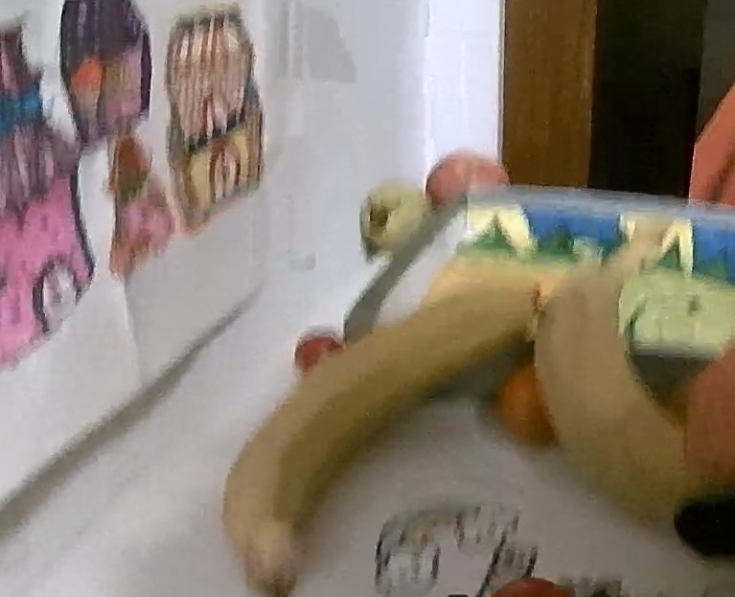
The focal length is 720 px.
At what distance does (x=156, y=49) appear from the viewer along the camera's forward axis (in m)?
0.292

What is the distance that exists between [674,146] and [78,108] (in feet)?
2.288

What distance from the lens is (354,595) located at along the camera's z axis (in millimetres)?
220

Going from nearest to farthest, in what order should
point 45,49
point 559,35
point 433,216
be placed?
point 45,49 < point 433,216 < point 559,35

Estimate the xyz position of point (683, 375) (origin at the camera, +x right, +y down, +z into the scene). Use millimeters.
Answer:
(128, 29, 268)

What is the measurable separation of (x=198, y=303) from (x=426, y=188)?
0.286 m

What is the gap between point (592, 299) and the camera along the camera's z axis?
27.1cm

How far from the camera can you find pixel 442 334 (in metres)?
0.280

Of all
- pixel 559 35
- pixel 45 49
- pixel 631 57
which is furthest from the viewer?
pixel 631 57

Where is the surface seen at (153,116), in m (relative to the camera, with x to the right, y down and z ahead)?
(-0.095, -0.082, 0.297)

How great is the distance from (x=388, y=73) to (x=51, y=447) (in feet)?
1.312

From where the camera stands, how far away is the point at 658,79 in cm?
74.1

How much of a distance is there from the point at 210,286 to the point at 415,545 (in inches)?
6.75

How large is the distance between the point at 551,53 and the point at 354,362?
404mm

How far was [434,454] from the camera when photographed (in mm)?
290

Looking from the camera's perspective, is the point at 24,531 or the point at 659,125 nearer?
the point at 24,531

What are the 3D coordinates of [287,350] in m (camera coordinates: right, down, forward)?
(-0.045, 0.027, 0.391)

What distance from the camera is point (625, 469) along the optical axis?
233 millimetres

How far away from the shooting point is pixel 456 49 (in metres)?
0.604

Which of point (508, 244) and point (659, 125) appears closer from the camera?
point (508, 244)

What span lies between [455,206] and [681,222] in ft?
0.562

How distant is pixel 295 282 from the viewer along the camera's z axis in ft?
1.440

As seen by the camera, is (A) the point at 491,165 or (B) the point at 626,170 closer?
(A) the point at 491,165
